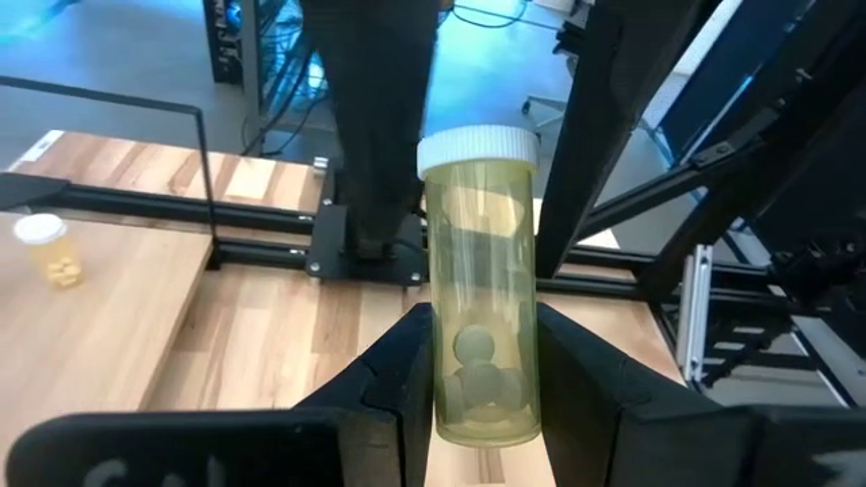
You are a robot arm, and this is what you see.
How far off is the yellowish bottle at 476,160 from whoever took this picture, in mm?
87 mm
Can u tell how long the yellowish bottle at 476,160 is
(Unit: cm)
6.3 cm
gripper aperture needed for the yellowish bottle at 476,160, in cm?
2.2 cm
